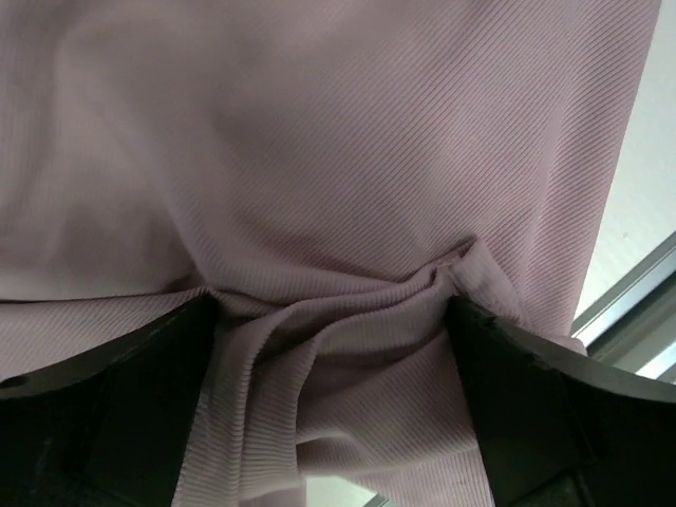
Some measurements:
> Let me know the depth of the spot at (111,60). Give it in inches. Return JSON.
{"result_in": 5.0}
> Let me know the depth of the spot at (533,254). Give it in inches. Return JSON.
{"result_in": 5.6}
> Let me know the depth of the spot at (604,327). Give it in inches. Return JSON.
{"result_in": 6.6}
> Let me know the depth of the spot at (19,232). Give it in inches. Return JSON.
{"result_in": 5.5}
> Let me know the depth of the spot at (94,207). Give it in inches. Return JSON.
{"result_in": 5.5}
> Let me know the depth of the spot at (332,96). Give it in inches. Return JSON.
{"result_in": 5.0}
